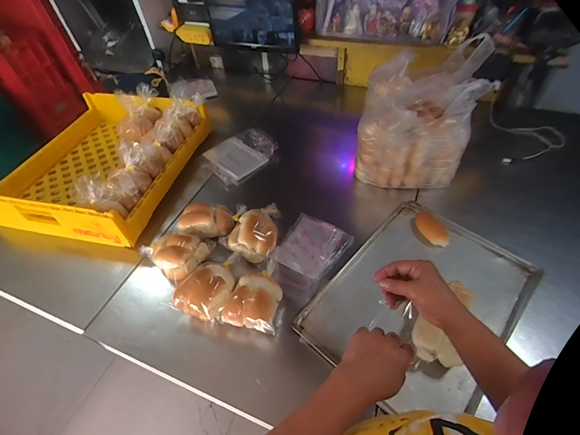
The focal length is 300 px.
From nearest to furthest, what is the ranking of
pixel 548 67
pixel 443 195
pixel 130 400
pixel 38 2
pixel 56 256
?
1. pixel 56 256
2. pixel 443 195
3. pixel 548 67
4. pixel 130 400
5. pixel 38 2

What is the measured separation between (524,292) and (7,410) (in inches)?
69.71

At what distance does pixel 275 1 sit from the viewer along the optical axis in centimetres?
104.6

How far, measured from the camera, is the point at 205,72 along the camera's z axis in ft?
5.054

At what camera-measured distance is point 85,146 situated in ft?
3.566

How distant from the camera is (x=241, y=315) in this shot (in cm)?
57.5

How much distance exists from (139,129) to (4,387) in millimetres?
1167

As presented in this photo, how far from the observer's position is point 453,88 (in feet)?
2.642

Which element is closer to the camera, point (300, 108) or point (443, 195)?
point (443, 195)

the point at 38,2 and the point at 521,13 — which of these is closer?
the point at 521,13

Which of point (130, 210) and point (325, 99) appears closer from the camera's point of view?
point (130, 210)

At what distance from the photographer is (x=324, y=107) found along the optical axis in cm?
133.4

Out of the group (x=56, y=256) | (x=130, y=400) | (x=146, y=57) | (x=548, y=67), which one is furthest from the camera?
(x=146, y=57)

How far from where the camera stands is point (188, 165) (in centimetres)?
100.8

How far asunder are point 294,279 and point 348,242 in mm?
167

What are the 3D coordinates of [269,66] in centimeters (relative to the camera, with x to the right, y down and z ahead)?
(-9.7, -70.0, 138.8)

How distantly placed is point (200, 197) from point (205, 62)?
3.138ft

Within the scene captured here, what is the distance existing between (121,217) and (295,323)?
484 millimetres

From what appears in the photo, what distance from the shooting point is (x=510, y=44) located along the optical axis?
961mm

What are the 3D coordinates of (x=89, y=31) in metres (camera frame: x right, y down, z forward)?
(-1.072, -0.994, 1.603)

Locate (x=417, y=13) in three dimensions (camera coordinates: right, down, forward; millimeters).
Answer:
(467, -749, 1103)

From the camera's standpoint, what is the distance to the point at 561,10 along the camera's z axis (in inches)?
43.11

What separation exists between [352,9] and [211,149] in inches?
29.29
